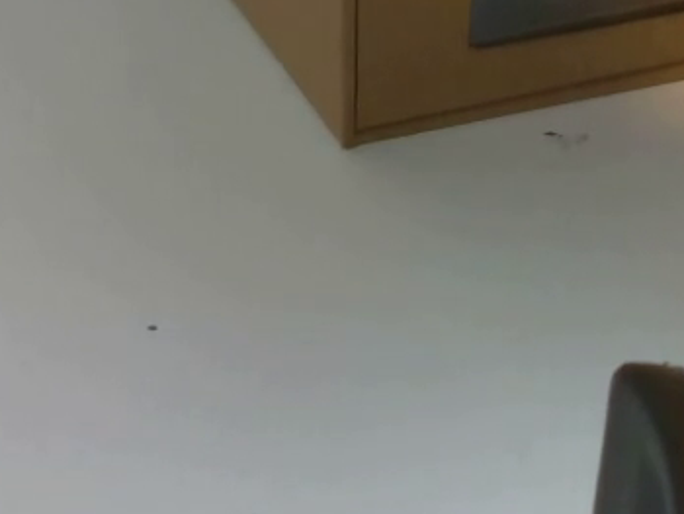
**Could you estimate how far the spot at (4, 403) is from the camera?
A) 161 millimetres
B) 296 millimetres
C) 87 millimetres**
B

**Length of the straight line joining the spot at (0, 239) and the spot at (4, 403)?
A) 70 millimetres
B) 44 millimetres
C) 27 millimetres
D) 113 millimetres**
A

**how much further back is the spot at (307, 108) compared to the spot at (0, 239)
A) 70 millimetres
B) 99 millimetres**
A

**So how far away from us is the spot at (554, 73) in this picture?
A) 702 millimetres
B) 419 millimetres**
B

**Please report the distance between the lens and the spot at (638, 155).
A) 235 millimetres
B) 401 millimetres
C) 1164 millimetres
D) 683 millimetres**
B

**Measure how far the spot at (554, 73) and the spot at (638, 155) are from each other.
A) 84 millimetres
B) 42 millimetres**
B

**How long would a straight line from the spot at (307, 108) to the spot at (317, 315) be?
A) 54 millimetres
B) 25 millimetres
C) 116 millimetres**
C

